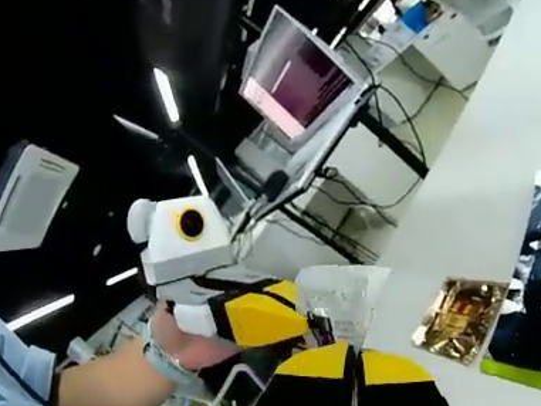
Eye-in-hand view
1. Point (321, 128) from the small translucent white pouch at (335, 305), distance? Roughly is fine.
They're about 0.6 meters apart.
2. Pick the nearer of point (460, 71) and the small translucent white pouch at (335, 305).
The small translucent white pouch at (335, 305), it seems.
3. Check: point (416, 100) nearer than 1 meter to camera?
no
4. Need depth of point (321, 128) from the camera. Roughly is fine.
About 0.6 meters from the camera.
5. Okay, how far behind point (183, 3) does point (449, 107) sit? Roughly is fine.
By about 1.8 meters.
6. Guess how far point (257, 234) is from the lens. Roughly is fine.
Maybe 1.7 meters.
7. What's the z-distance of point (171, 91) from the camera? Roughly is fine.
Estimated at 3.1 meters.
